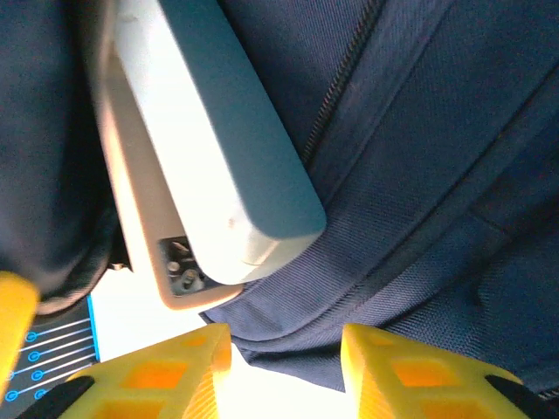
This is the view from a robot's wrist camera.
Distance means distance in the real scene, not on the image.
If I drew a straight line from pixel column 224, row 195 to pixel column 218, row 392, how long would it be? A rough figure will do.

5 centimetres.

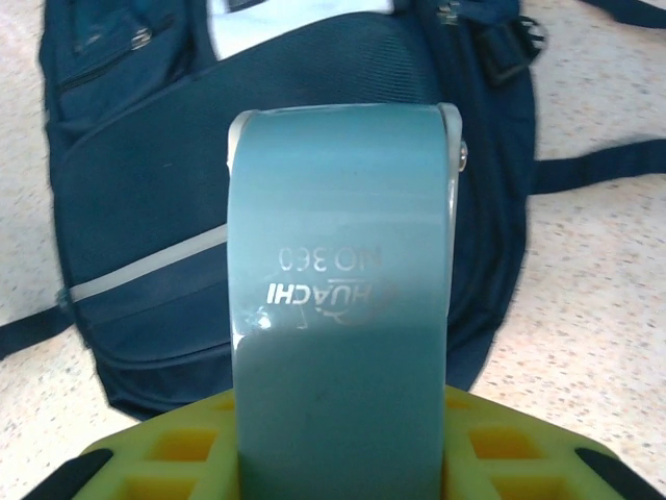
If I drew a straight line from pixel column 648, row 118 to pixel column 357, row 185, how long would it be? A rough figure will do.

31 centimetres.

